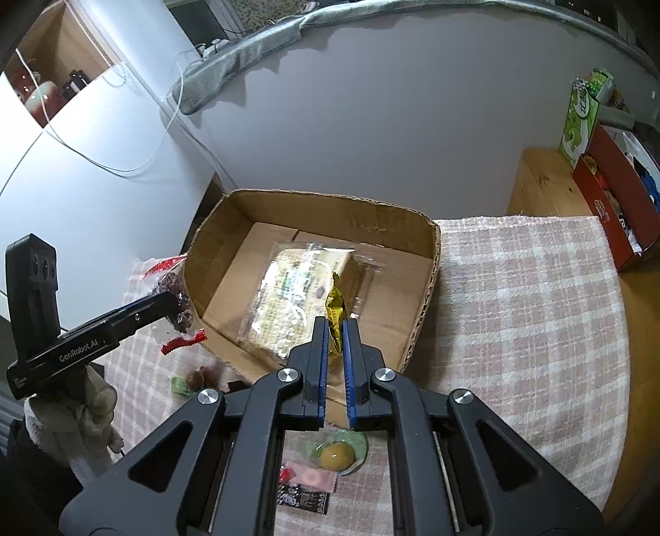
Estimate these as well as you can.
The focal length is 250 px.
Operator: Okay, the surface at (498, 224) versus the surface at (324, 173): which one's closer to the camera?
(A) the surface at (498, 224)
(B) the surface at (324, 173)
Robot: A
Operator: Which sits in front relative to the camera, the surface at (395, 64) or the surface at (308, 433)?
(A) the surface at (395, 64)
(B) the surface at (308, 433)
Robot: B
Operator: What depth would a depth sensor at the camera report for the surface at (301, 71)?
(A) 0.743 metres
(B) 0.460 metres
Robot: B
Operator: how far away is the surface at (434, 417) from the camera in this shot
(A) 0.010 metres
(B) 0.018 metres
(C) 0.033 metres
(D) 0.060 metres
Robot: D
